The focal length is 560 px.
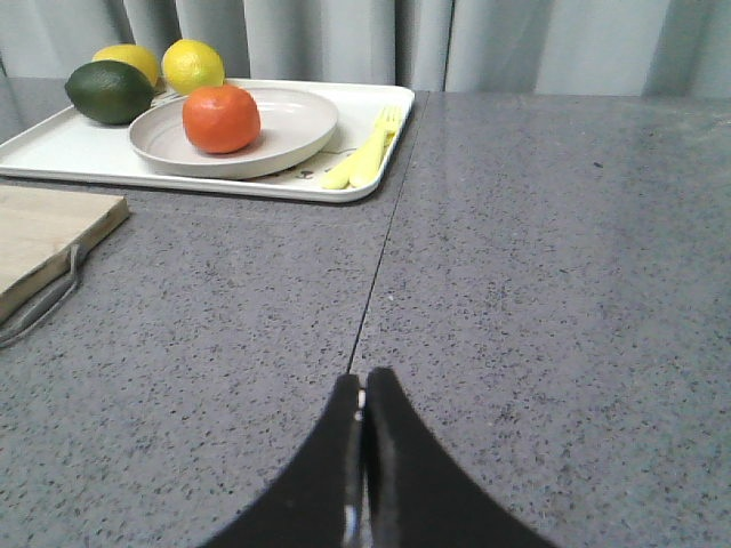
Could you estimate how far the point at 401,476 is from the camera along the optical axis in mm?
75

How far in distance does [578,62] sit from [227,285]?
1.691ft

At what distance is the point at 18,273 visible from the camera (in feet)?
1.20

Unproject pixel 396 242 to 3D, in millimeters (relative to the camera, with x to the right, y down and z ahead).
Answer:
(26, -13, 415)

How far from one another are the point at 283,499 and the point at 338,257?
1.088ft

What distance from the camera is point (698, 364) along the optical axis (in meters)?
0.30

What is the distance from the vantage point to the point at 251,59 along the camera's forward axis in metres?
0.73

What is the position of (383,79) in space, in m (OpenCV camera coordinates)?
(0.027, -0.229, 0.712)

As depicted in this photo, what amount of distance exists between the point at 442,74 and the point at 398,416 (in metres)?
0.67

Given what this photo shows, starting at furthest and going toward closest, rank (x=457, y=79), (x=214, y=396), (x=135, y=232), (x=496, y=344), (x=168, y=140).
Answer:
(x=457, y=79)
(x=168, y=140)
(x=135, y=232)
(x=496, y=344)
(x=214, y=396)

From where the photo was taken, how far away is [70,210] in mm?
435

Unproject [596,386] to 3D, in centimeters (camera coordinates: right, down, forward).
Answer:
(12.2, 6.5, 29.4)

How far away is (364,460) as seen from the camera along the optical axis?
9.0 centimetres

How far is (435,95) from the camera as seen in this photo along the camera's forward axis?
684 mm

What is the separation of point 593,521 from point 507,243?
214 millimetres

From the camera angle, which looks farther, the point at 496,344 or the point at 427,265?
the point at 427,265

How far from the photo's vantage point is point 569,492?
0.24 m

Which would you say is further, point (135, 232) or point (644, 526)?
point (135, 232)

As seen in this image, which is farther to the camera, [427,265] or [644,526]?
[427,265]

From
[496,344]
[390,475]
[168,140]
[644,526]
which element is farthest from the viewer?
[168,140]

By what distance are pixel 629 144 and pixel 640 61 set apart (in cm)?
16.4

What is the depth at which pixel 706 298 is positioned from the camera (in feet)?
1.15

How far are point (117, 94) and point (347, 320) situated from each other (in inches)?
15.75
